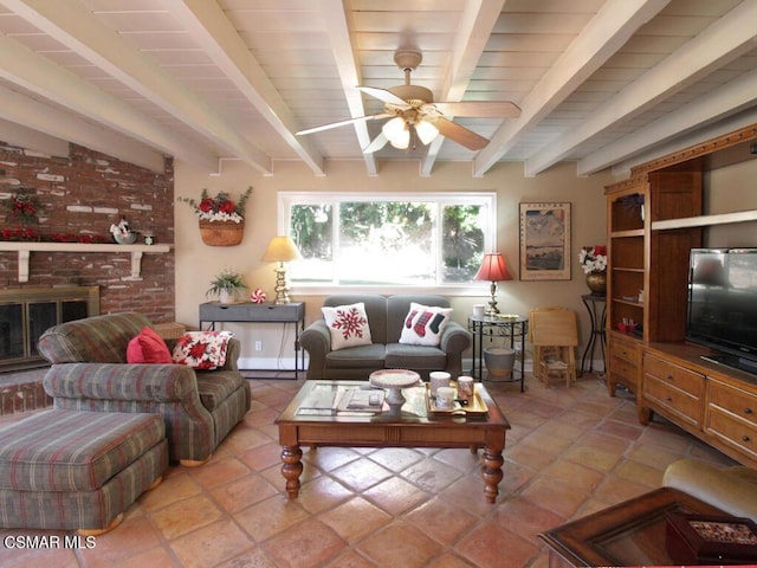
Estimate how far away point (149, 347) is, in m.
2.59
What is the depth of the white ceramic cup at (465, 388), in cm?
236.9
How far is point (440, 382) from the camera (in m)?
2.40
